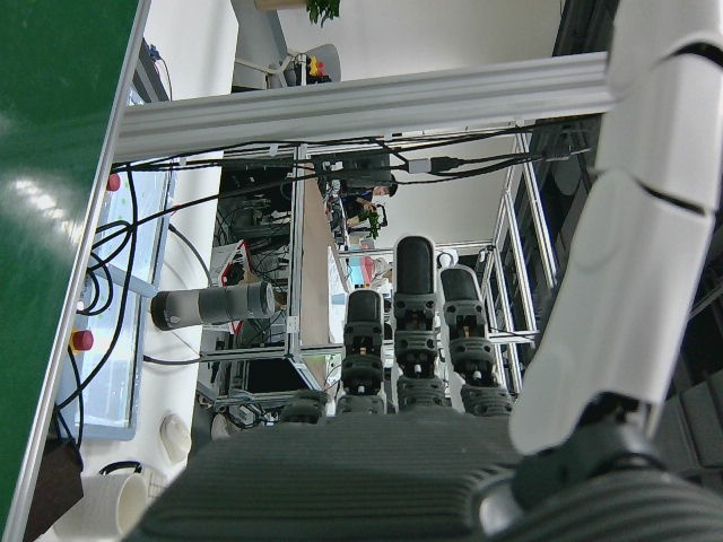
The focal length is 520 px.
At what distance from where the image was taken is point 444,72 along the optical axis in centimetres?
57.1

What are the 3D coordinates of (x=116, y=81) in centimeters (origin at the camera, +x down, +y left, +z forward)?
(-15.7, 20.0, 42.5)

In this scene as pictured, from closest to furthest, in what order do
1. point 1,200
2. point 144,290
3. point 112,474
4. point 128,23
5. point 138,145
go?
point 1,200, point 128,23, point 138,145, point 112,474, point 144,290

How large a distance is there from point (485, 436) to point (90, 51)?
0.410m

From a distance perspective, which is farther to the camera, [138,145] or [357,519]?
[138,145]

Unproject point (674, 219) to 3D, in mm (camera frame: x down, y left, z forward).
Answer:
(-9, -52, 88)

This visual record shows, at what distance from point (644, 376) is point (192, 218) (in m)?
1.274

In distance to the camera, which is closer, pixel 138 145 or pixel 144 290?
pixel 138 145

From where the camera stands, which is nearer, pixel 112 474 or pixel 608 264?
pixel 608 264

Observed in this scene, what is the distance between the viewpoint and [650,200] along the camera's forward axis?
0.292 ft

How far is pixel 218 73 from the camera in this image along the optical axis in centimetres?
154.8

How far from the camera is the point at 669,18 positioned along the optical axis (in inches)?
3.68

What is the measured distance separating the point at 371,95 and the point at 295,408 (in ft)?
1.503

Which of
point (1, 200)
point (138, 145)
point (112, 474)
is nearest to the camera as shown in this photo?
point (1, 200)

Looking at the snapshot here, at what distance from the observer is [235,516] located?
89 millimetres

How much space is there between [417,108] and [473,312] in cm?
38.0

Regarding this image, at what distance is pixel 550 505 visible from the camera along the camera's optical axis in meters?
0.085

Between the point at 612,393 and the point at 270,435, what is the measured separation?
0.219ft

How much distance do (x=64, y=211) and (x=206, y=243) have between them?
1017mm

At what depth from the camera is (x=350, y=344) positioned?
0.726ft

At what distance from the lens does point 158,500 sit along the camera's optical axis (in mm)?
93

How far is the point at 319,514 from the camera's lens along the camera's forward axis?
9.0 cm

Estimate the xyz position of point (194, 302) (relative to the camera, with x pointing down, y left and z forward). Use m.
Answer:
(0.053, 0.331, 1.032)
